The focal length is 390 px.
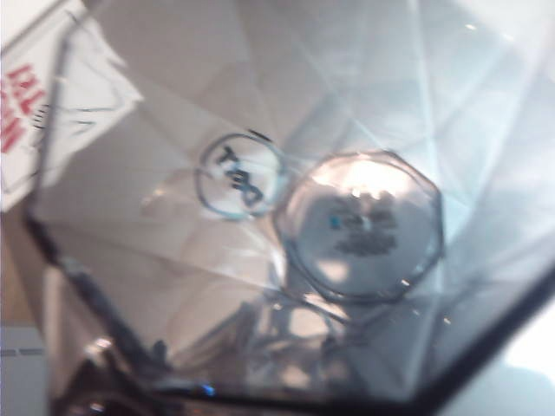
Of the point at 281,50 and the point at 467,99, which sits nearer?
the point at 467,99

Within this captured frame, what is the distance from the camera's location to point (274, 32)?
17.2 cm

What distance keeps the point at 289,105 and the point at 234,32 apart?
4.6cm

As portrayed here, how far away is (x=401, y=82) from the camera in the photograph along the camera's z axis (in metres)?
0.152

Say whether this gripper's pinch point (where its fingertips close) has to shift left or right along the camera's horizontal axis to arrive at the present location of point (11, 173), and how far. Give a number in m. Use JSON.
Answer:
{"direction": "left", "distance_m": 0.114}

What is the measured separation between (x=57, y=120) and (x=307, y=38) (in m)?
0.117

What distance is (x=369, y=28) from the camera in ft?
0.520

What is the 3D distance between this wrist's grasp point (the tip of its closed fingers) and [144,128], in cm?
11.8

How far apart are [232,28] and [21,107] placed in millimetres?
105

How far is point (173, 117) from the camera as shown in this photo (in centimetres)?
17.3

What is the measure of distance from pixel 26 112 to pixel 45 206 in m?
0.046

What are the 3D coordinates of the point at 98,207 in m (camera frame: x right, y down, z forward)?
(-0.080, 0.000, 0.172)

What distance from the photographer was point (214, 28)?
18.0 centimetres

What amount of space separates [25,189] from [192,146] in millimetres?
79

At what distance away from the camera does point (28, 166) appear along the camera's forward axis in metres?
0.178

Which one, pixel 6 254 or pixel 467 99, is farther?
pixel 6 254

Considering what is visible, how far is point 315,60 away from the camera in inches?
6.41

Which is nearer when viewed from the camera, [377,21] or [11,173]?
[377,21]

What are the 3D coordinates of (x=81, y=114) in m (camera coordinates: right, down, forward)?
(-0.090, -0.042, 0.179)

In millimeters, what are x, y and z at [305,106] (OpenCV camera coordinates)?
(9, -41, 160)

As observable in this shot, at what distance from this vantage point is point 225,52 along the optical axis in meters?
0.176

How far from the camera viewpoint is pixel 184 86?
176mm

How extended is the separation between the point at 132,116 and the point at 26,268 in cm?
7.9

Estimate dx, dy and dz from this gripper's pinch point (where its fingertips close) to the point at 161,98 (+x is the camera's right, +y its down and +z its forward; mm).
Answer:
(-45, -85, 80)
